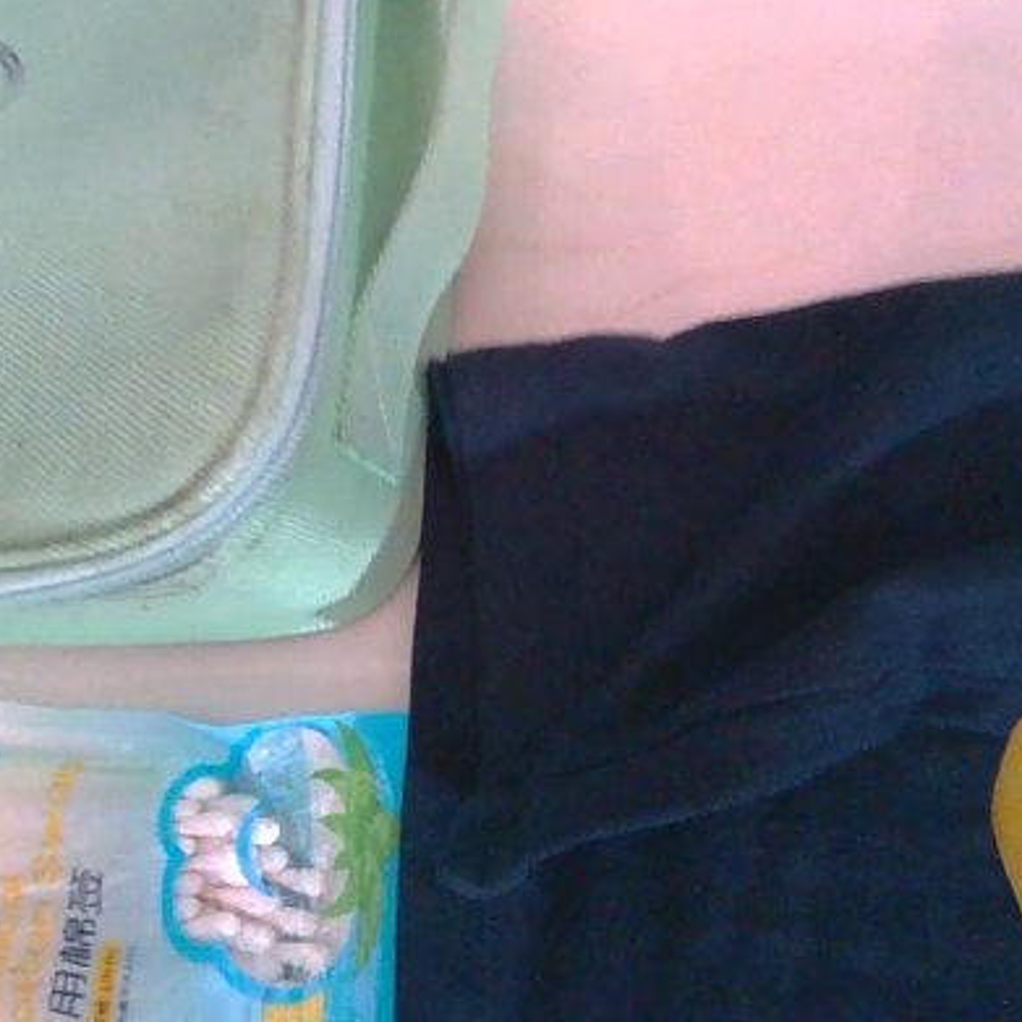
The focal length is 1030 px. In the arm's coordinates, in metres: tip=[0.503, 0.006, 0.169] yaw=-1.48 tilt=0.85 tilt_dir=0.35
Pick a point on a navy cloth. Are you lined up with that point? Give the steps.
Navy cloth: at (764, 571)
Where the gripper would land if lowered vertically: (651, 779)
Error right in the picture ≈ 0.025 m
Error up in the picture ≈ 0.041 m
Picture right, in the arm's axes = (cos(yaw), sin(yaw)) = (cos(-1.48), sin(-1.48)) = (0.091, -0.996)
Picture up, in the arm's axes = (-sin(yaw), cos(yaw)) = (0.996, 0.091)
Move = error right × picture right + error up × picture up = 0.025 × (0.091, -0.996) + 0.041 × (0.996, 0.091) = (0.043, -0.021) m
New position = tip + move = (0.503, 0.006) + (0.043, -0.021) = (0.546, -0.015) m
Distance to move = √(0.043² + (-0.021)²) = 0.048 m
Lined up (within 0.02 m)? 0.048 ≥ 0.02, so no
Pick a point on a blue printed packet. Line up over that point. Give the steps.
Blue printed packet: at (179, 871)
Where the gripper would land if lowered vertically: (651, 779)
Error right in the picture ≈ -0.116 m
Error up in the picture ≈ -0.020 m
Picture right, in the arm's axes = (cos(yaw), sin(yaw)) = (cos(-1.48), sin(-1.48)) = (0.091, -0.996)
Picture up, in the arm's axes = (-sin(yaw), cos(yaw)) = (0.996, 0.091)
Move = error right × picture right + error up × picture up = -0.116 × (0.091, -0.996) + (-0.020) × (0.996, 0.091) = (-0.030, 0.114) m
New position = tip + move = (0.503, 0.006) + (-0.030, 0.114) = (0.473, 0.120) m
Distance to move = √((-0.030)² + 0.114²) = 0.118 m
Lined up to begin with (within 0.02 m)? 0.118 ≥ 0.02, so no
